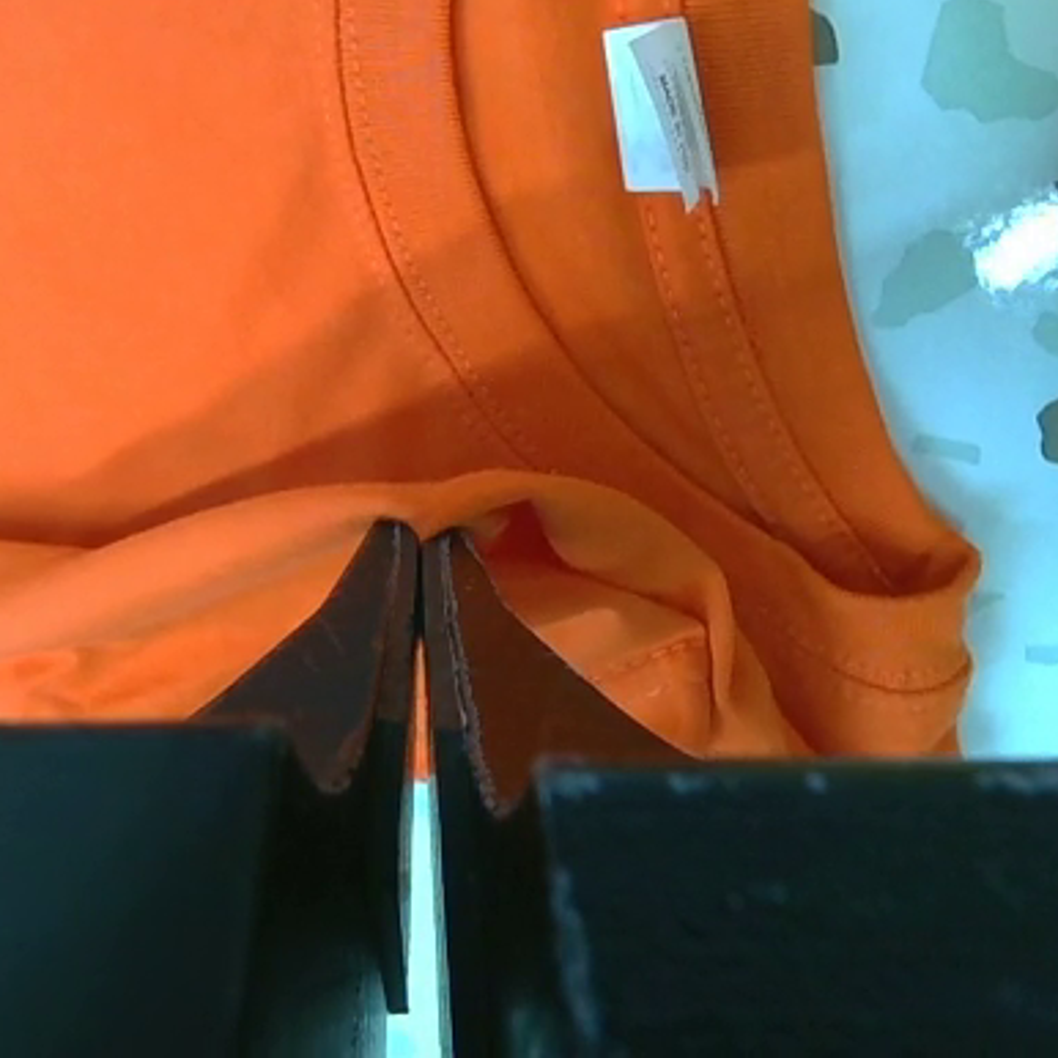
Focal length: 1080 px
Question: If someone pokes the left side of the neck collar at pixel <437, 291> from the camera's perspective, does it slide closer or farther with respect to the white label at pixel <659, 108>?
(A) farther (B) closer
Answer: (B) closer

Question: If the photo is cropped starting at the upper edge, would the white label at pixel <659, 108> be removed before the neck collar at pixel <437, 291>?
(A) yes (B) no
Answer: (A) yes

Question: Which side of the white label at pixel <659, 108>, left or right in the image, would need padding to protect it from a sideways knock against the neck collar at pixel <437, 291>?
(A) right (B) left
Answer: (B) left

